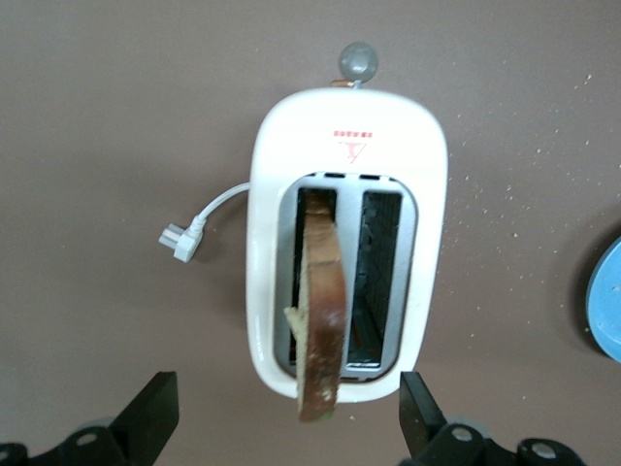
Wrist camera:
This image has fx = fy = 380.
Q1. Can you tell how far the blue plate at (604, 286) is from the camera (centimetres)? Reply in plain English.
A1. In this image, the depth of the blue plate is roughly 42 cm.

Q2. left or right of the gripper, the blue plate? Reply in plain English.
A2. For alignment with the blue plate, the direction of travel is right.

